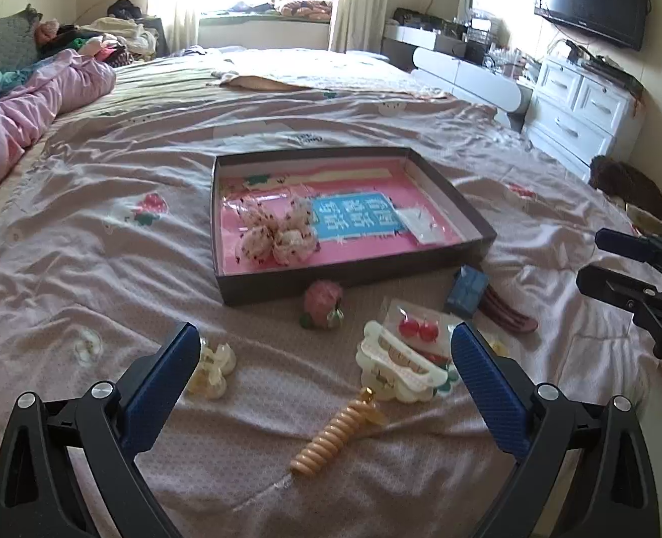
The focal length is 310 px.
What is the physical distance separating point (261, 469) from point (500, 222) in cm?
41.6

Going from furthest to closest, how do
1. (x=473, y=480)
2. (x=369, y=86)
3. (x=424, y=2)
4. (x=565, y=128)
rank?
(x=424, y=2), (x=565, y=128), (x=369, y=86), (x=473, y=480)

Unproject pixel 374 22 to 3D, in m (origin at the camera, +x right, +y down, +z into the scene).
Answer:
(0.417, -2.232, 2.154)

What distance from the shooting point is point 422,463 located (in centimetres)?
17.7

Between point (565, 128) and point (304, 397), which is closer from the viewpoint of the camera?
point (304, 397)

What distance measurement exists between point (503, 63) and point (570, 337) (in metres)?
2.06

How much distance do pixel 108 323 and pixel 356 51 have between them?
280.3 centimetres

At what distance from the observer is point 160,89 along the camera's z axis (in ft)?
2.53

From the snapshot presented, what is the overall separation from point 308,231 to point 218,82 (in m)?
0.83

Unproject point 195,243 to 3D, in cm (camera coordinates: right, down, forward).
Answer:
(-14.3, -2.5, 30.5)

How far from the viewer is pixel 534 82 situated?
3.839 ft

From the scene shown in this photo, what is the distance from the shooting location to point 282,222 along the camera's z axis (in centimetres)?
30.2

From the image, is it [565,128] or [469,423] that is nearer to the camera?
[469,423]

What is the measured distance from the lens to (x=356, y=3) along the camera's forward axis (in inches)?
76.84

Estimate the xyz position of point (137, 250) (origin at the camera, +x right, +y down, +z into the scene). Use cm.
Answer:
(-20.5, -1.6, 28.4)

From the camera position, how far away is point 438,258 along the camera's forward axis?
0.993ft

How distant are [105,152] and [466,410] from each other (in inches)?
25.43

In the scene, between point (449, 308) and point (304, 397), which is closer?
point (304, 397)

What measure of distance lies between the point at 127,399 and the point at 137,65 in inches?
72.14

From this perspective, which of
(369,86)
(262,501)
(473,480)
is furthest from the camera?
(369,86)

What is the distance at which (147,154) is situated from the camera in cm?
42.2

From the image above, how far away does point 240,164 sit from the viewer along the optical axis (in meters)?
0.40

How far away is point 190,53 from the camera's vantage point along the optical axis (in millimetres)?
1689
